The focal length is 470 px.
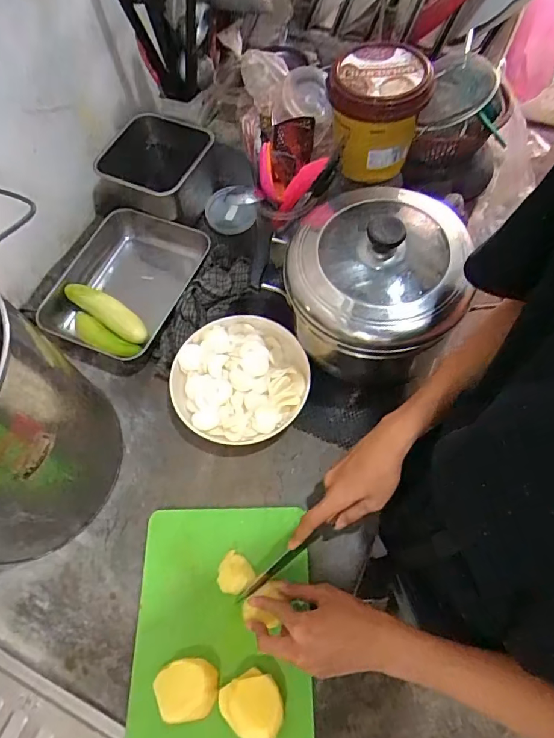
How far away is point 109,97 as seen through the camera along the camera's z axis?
74.4 cm

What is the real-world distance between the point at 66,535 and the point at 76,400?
0.633ft

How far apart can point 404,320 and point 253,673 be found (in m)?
0.427

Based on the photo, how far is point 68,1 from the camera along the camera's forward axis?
627 millimetres

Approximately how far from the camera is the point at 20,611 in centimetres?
56.6

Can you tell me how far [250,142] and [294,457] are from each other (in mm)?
429

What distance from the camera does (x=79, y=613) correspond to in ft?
1.846

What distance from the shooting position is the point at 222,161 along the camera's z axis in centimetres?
75.0

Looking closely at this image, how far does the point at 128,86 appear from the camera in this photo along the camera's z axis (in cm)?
77.4

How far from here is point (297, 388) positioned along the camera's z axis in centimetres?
63.1

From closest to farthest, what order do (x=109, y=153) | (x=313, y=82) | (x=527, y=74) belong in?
(x=313, y=82)
(x=109, y=153)
(x=527, y=74)

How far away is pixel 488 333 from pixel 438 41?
25.57 inches

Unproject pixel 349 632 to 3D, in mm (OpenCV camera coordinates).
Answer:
(72, 261, 463)

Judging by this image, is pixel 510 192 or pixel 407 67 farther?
pixel 510 192

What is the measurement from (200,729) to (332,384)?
1.391 feet

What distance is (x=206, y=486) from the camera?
0.615 m

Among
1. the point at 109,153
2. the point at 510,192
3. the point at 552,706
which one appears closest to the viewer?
the point at 552,706

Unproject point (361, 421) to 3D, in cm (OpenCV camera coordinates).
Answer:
(11.6, 7.2, 64.4)

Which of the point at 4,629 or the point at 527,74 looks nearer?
the point at 4,629

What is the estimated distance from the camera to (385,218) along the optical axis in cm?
53.3

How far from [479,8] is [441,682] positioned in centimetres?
99.2

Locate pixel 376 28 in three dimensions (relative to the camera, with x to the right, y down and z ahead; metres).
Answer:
(0.188, -0.642, 0.880)
